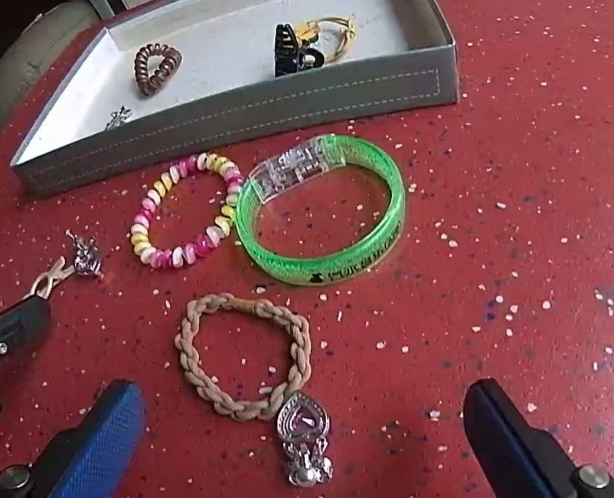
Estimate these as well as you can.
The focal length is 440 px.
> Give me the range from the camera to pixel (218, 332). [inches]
7 in
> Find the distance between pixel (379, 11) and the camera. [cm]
30 cm
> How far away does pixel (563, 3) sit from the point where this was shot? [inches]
10 in
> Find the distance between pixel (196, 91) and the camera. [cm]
29 cm
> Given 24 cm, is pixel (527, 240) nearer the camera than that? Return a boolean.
true
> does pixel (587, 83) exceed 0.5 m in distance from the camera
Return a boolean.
false
